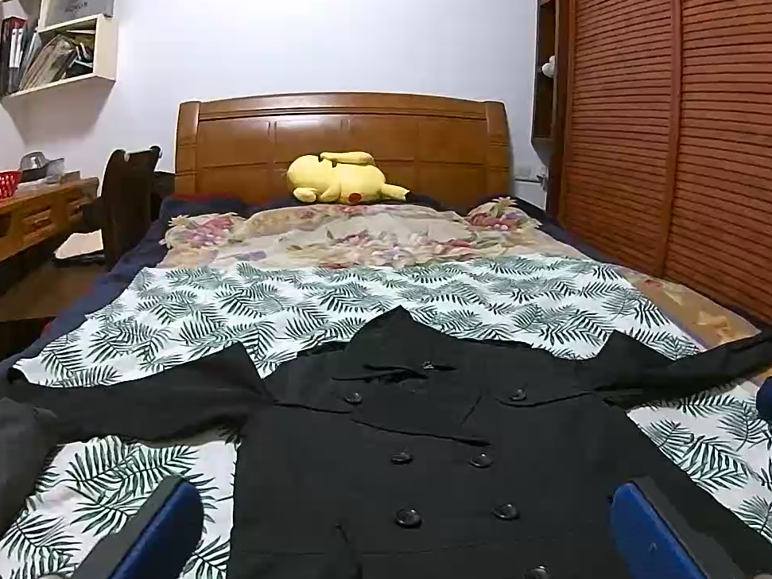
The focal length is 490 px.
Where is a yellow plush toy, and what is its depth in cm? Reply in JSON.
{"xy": [343, 178], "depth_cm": 179.6}
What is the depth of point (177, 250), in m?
1.398
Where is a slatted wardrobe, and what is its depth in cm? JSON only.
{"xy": [732, 91], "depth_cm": 87.0}
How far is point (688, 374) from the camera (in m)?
0.638
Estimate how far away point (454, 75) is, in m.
2.003
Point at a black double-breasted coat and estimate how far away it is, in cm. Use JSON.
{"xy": [428, 567], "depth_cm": 36.1}
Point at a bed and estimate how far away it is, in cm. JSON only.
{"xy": [334, 304], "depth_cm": 96.6}
